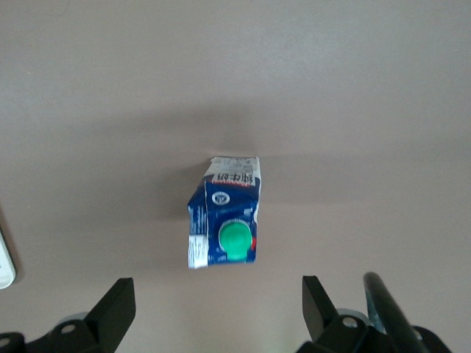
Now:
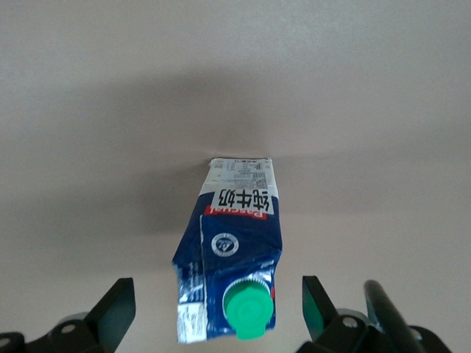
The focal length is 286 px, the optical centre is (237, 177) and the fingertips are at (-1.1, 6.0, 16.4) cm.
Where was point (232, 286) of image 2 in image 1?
[225, 224]
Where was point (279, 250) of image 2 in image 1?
[255, 201]
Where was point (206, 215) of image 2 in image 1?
[208, 182]
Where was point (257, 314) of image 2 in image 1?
[241, 242]
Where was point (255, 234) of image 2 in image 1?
[241, 193]
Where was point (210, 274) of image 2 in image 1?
[210, 215]
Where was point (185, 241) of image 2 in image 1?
[195, 196]
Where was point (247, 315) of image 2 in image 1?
[234, 242]
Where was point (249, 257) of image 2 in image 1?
[236, 205]
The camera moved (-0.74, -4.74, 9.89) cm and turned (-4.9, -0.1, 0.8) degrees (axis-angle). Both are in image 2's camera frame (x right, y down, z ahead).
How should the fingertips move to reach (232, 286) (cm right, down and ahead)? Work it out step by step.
Match in image 1: (225, 224)
Lens distortion: small
Without the rotation = (225, 224) rotated by (4.9, 0.1, -0.8) degrees = (226, 199)
Parallax in y = 199 − 286 = -87 px
Pixels from centre = 199 − 177 = 22 px
Depth = (focal length × move down − pixels from centre × move ahead) / parallax = (286 × (-4.74) − 22 × 9.89) / (-87) = (-1355.64 − 217.58) / (-87) = -1573.22 / (-87) = 18.1 cm
Right of the camera = (x − centre x) × depth / focal length = (232 − 237) × 18.1 / 286 = -0.3 cm
Down from the camera = (y − centre y) × depth / focal length = (286 − 177) × 18.1 / 286 = 6.9 cm
From the fingertips = (right, down, depth) − fingertips = (-0.3, 6.9, 18.1) − (-1.1, 6.0, 16.4) = (0.8, 0.9, 1.7) cm
Between the fingers? no
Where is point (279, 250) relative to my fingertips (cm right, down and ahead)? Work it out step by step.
Match in image 1: (255, 201)
Lens distortion: small
Without the rotation = (255, 201) rotated by (4.9, 0.1, -0.8) degrees = (256, 176)
Parallax in y = 176 − 250 = -74 px
Pixels from centre = 176 − 177 = -1 px
Depth = (focal length × move down − pixels from centre × move ahead) / parallax = (286 × (-4.74) − (-1) × 9.89) / (-74) = (-1355.64 − (-9.89)) / (-74) = -1345.75 / (-74) = 18.2 cm
Right of the camera = (x − centre x) × depth / focal length = (279 − 237) × 18.2 / 286 = 2.7 cm
Down from the camera = (y − centre y) × depth / focal length = (250 − 177) × 18.2 / 286 = 4.6 cm
From the fingertips = (right, down, depth) − fingertips = (2.7, 4.6, 18.2) − (-1.1, 6.0, 16.4) = (3.8, -1.4, 1.8) cm
Between the fingers? no
